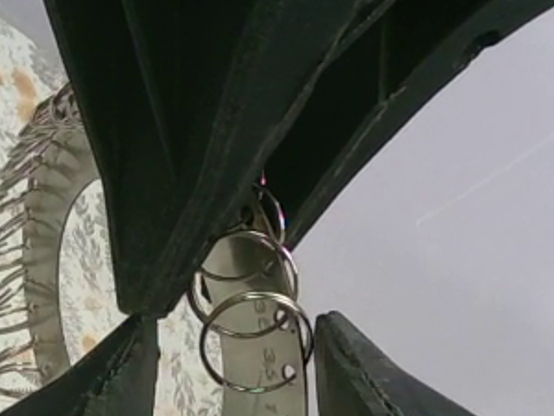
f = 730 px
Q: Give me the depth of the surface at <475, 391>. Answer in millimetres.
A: 748
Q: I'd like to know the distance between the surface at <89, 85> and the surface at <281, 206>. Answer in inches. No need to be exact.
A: 2
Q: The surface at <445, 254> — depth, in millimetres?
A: 828
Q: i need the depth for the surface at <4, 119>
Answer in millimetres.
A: 656
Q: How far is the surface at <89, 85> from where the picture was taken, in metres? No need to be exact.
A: 0.14
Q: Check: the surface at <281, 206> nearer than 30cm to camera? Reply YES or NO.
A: YES
